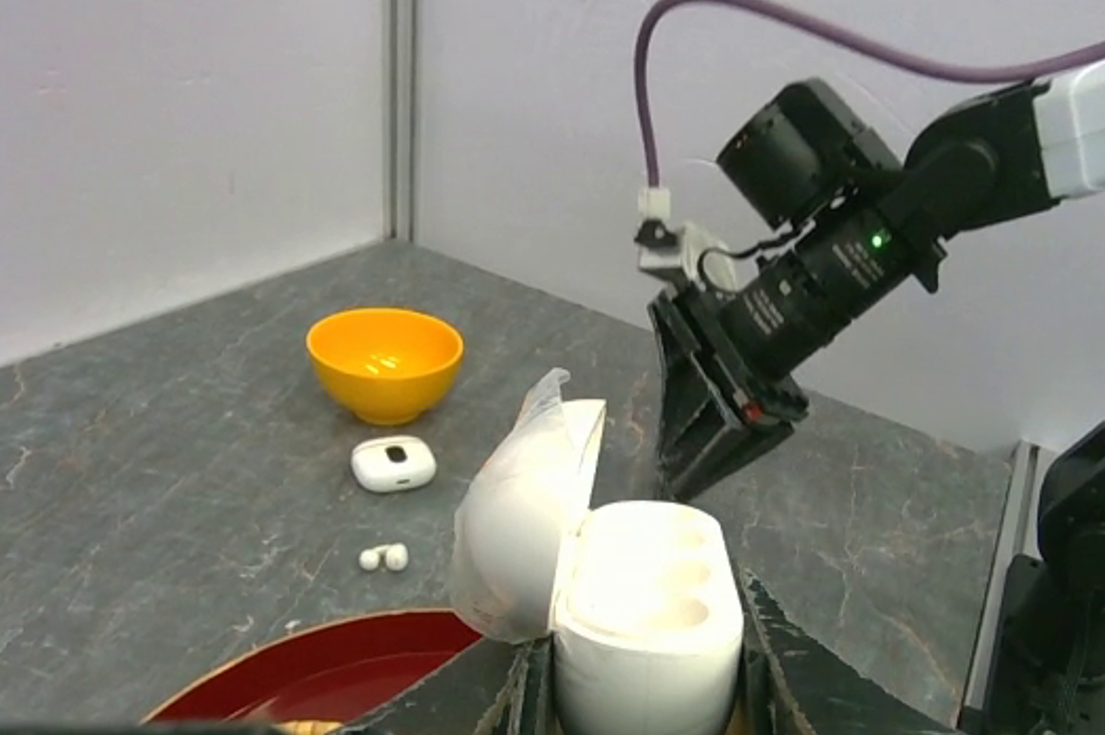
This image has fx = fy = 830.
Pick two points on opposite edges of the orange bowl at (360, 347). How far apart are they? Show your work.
Actual size ≈ 9.8 cm
Edge pixels: (315, 366), (459, 366)
Size in pixels = 459 - 315 = 144 px
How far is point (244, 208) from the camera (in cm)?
78.1
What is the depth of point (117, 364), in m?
0.63
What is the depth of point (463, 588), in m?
0.11
